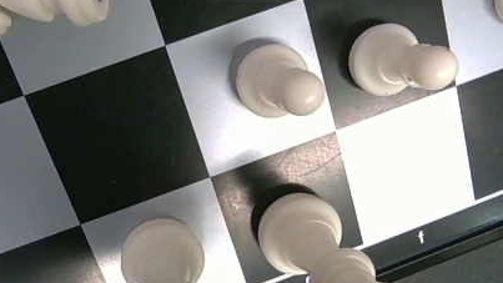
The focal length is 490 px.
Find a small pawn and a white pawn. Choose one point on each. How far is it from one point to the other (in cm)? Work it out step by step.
Small pawn: pixel (390, 61), depth ≈ 10.1 cm
White pawn: pixel (162, 252), depth ≈ 10.6 cm
Difference across the image ≈ 6.2 cm
Depth difference = 10.6 - 10.1 = 0.5 cm
Distance = √(difference across the image² + depth difference²) = √(6.2² + 0.5²) = 6.2 cm
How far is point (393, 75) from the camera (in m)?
0.102
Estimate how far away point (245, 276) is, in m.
0.121
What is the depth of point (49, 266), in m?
0.113
